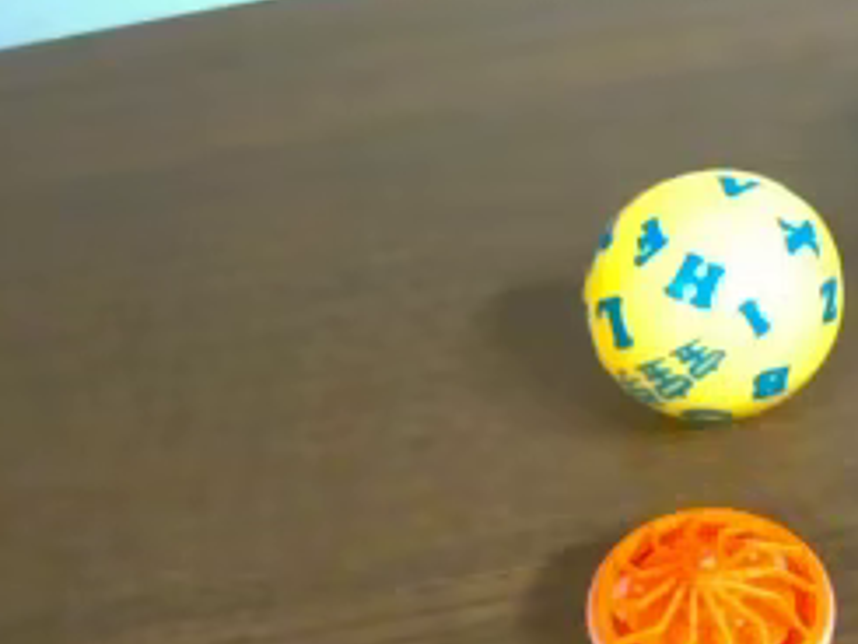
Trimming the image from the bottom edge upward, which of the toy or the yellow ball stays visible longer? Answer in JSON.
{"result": "the yellow ball"}
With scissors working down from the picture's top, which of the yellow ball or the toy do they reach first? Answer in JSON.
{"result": "the yellow ball"}
